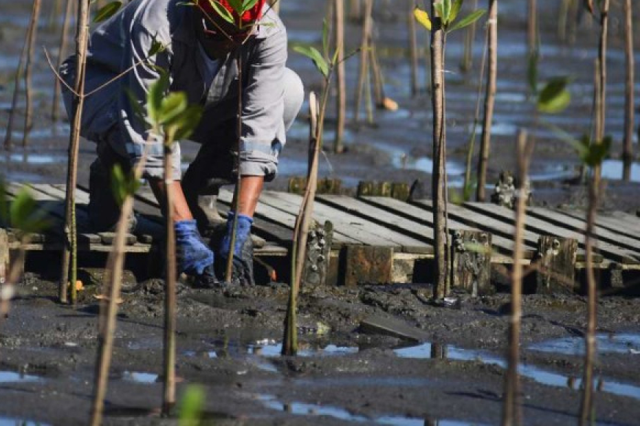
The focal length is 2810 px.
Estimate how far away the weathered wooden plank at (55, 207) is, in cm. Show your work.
Opposite edges: (9, 185), (101, 244)
Real span: about 42.4 cm
Span in pixels = sqrt((101 - 9)^2 + (244 - 185)^2) = 109 px
Depth = focal length * real span / span in pixels = 2810 * 42.4 / 109 = 1093.1 cm
